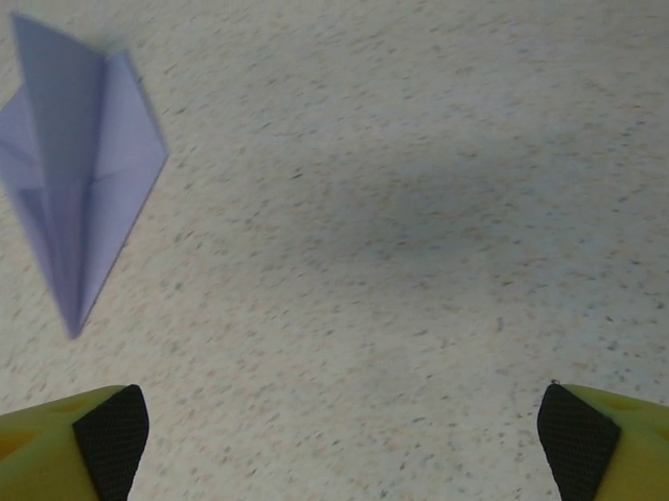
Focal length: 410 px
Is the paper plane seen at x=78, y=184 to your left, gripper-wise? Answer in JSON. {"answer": true}
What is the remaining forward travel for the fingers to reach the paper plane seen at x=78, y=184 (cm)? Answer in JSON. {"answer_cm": 18.9}
